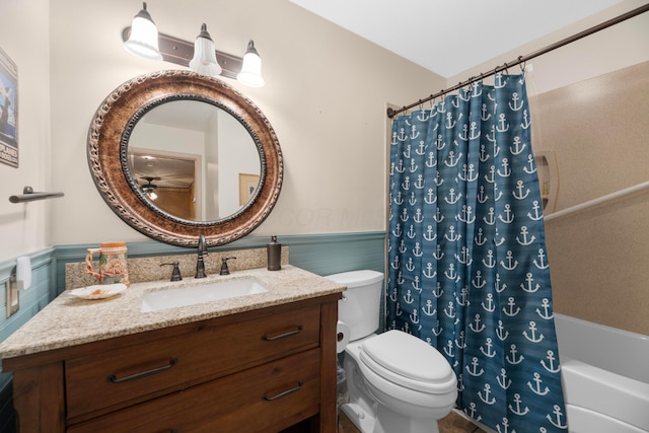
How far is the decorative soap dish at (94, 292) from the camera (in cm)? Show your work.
Edges: (69, 294), (127, 288)
Actual size ≈ 21.7 cm
Size in the image = √((127 − 69)² + (294 − 288)²) = 58 px
Focal length ≈ 250 px
Depth = focal length × actual size / size in the image = 250 × 21.7 / 58 = 93.5 cm
